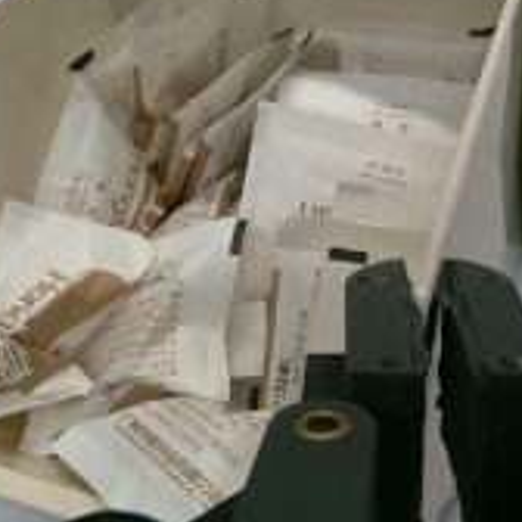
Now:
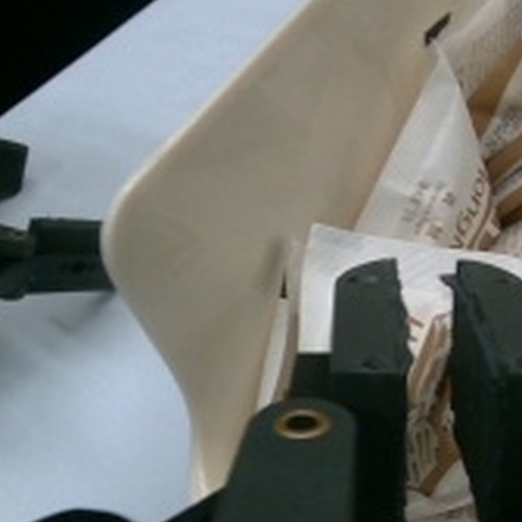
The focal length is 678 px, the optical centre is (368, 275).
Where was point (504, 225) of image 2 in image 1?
[173, 205]
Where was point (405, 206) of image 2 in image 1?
[66, 195]
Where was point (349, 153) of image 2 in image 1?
[11, 162]
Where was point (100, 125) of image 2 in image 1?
out of view
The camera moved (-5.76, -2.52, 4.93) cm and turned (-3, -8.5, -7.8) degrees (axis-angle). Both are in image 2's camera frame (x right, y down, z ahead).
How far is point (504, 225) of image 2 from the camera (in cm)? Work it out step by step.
Same point in image 1: (173, 205)
Lens distortion: small
Corrected for the turn = (173, 205) rotated by (3, 8.5, 7.8) degrees = (290, 153)
Shift in x = 290 - 504 = -214 px
Pixels from centre = 290 - 368 = -78 px
Depth = (focal length * move right - pixels from centre * move ahead) / shift = (678 * (-5.76) - (-78) * 4.93) / (-214) = (-3905.28 - (-384.54)) / (-214) = -3520.74 / (-214) = 16.5 cm
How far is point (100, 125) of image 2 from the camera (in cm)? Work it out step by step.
Same point in image 1: out of view, so can't triangulate
Depth by eye: about 31.0 cm
